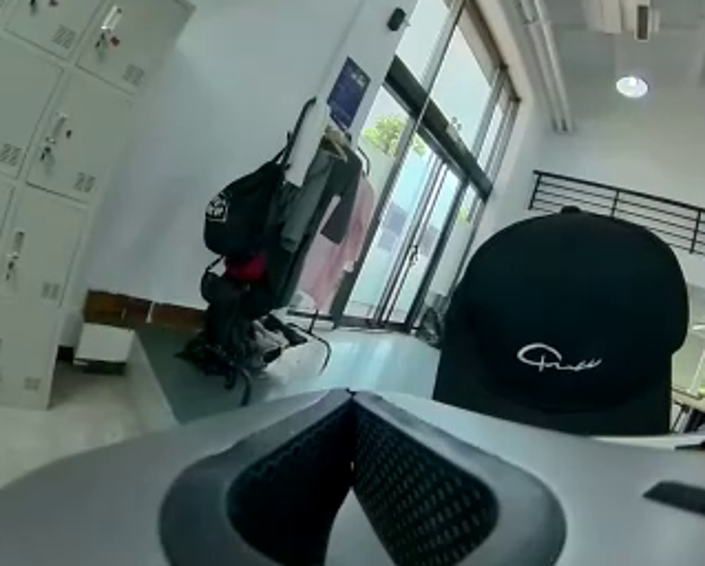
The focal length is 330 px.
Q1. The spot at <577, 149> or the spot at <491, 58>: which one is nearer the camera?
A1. spot at <491, 58>

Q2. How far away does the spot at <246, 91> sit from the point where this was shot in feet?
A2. 5.6

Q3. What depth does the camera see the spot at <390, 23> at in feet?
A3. 7.1

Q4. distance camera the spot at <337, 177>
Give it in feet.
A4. 5.6

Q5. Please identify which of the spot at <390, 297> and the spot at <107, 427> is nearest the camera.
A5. spot at <107, 427>

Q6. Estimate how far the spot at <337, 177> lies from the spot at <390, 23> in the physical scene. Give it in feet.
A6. 5.3

